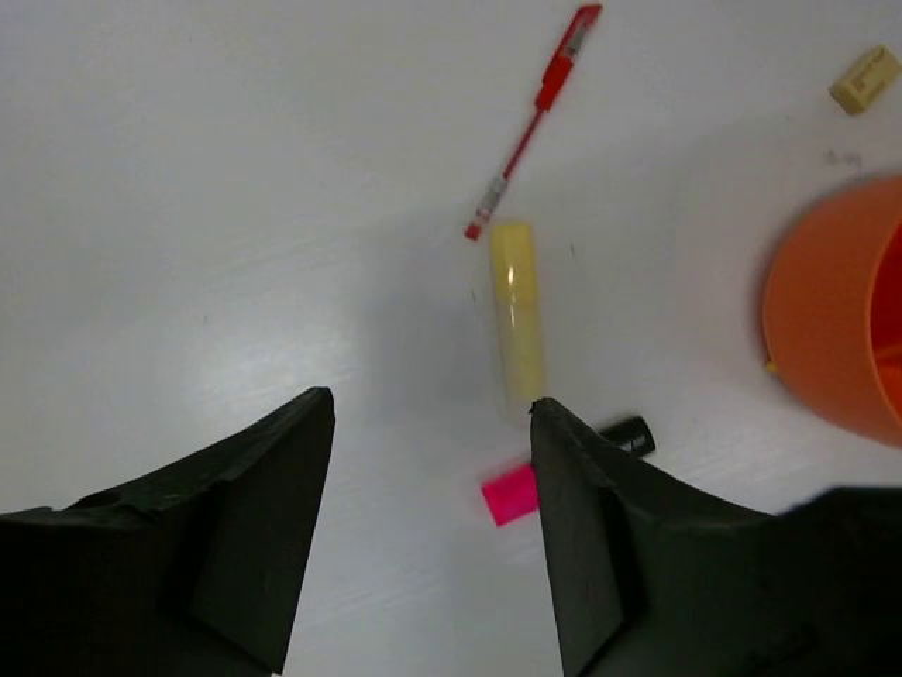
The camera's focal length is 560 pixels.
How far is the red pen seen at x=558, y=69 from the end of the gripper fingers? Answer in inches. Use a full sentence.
Distance from the claw tips to the red pen seen at x=558, y=69 is estimated at 9.5 inches.
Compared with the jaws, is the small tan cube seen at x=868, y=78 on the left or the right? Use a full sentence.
To bring the tool in line with the small tan cube seen at x=868, y=78, nudge it right.
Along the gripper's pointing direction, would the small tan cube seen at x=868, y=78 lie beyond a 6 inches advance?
yes
